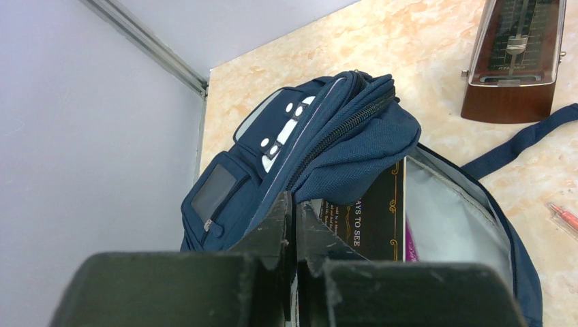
Guess how far the spot at (134, 291) is from the lens.
Answer: 3.1 cm, roughly.
How far do you reckon the spot at (249, 87) is from the spot at (142, 223)?
Answer: About 33.5 cm.
Depth reading at the spot at (288, 79)?
Answer: The depth is 57.7 cm.
Distance of the spot at (142, 223) from the lens?
Answer: Depth: 51.6 cm.
am i right that the spot at (249, 87) is further from camera than the spot at (16, 248)
Yes or no?
Answer: yes
depth from camera for the spot at (487, 36)
Answer: 29.3 cm or so.
Looking at this photo, what's the depth of the spot at (254, 204)?
Answer: Depth: 36.5 cm.
